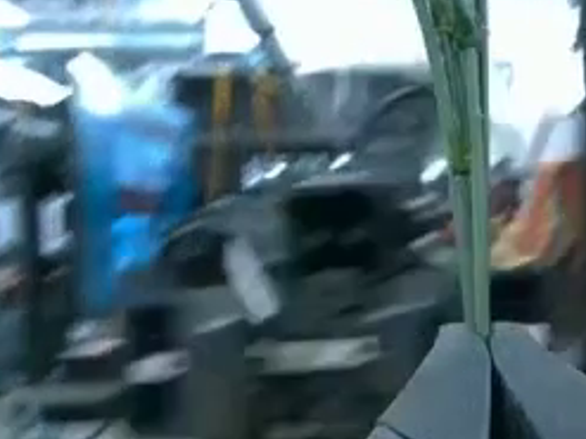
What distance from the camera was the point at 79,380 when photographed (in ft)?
4.492

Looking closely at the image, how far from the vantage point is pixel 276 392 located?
32.7 cm

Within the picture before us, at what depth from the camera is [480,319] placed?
0.104 m

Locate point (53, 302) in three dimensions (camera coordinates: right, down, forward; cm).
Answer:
(-39.6, 14.2, 138.0)

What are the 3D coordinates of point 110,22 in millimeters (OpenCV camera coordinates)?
(-1059, -1173, 4846)

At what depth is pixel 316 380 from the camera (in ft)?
1.045

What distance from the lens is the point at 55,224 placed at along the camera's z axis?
1383mm

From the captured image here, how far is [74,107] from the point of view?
1280 mm

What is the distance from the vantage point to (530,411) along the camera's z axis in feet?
0.249

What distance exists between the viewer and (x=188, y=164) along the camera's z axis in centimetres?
186.7

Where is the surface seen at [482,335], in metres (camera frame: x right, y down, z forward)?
(0.024, 0.015, 0.095)

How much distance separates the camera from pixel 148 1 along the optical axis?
4.757 metres
